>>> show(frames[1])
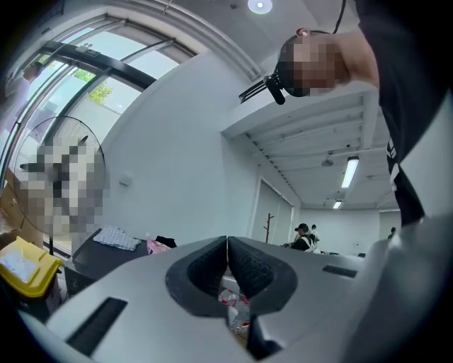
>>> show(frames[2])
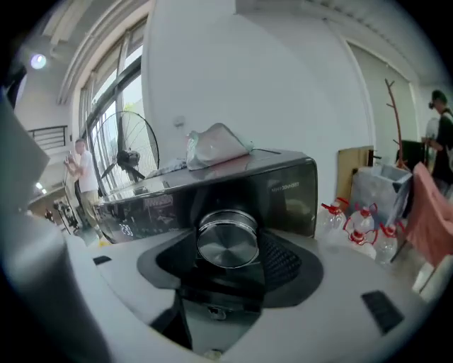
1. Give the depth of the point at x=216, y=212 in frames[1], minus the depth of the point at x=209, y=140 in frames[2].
1.43 meters
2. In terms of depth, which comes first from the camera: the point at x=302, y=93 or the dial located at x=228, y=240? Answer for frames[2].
the dial located at x=228, y=240
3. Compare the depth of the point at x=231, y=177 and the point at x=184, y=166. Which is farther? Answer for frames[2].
the point at x=184, y=166
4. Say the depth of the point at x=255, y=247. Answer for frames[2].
0.08 meters
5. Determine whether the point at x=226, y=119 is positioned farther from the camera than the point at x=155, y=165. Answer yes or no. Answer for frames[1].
yes
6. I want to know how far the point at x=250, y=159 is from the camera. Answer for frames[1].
2.33 meters
